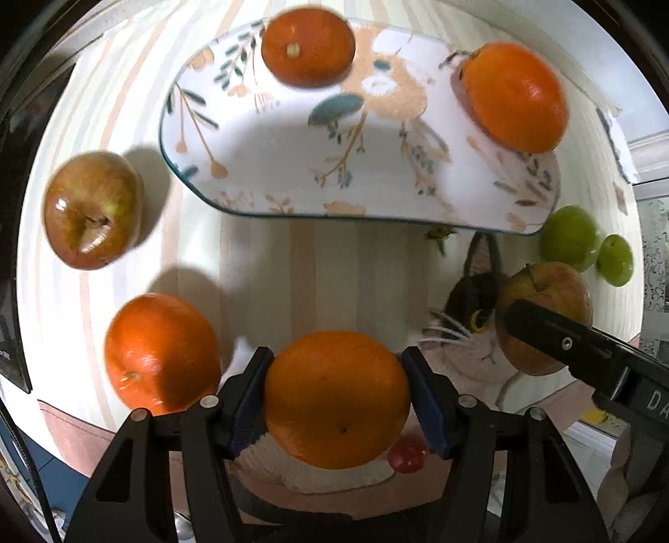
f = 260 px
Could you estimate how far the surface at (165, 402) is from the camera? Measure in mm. 83 mm
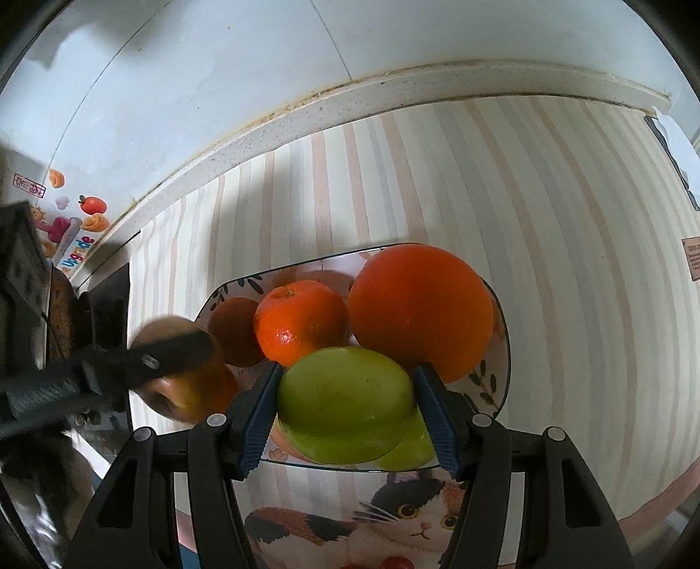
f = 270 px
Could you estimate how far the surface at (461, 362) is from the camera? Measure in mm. 124 mm
